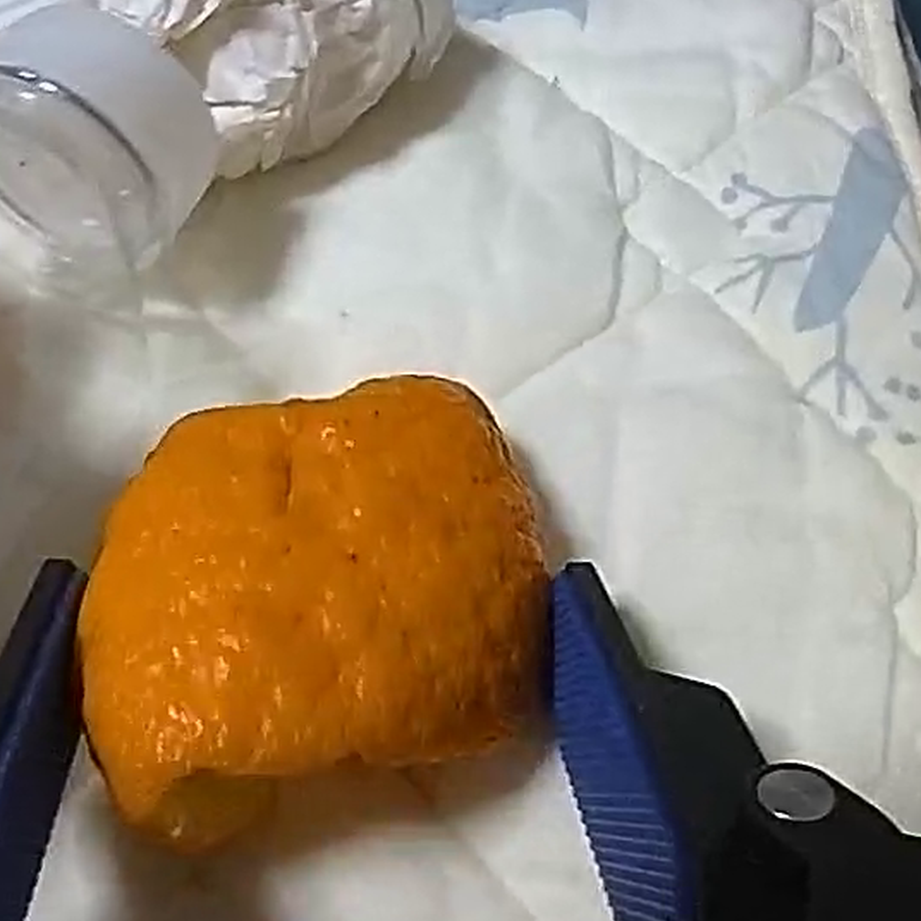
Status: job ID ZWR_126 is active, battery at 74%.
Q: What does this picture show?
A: A gripper with blue-padded jaws is around a piece of orange peel on a pale quilted cloth, with a clear container and a crumpled white item behind it.
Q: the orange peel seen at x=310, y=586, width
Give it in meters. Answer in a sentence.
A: My estimate is 0.051 m.
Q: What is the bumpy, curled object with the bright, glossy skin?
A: It looks like a piece of orange peel.
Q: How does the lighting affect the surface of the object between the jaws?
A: It leaves small shiny highlights on the surface.
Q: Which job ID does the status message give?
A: The job ID is ZWR_126.
